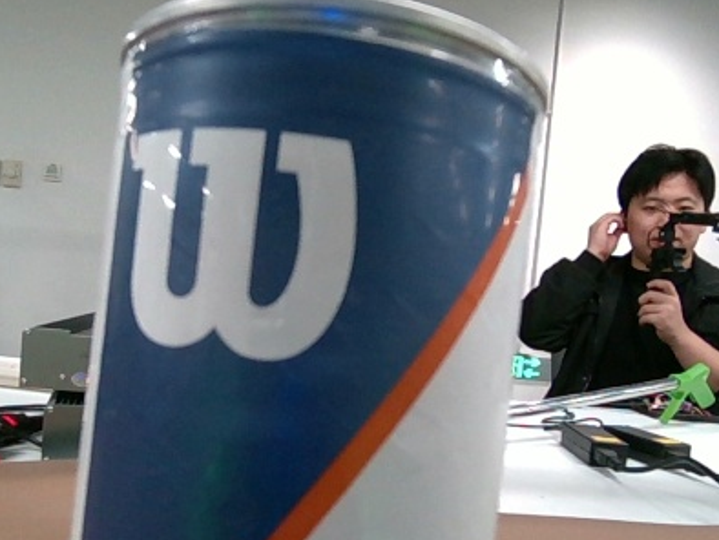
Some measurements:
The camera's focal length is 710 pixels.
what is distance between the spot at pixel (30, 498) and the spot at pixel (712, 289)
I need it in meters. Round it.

about 1.28 m

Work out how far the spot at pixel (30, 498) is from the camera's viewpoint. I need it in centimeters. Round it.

about 47 cm

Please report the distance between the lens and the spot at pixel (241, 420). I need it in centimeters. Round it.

about 9 cm

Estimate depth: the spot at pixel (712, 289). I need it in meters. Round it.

about 1.37 m

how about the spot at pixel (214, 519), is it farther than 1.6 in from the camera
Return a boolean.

true

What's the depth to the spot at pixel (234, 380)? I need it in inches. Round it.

about 4 in

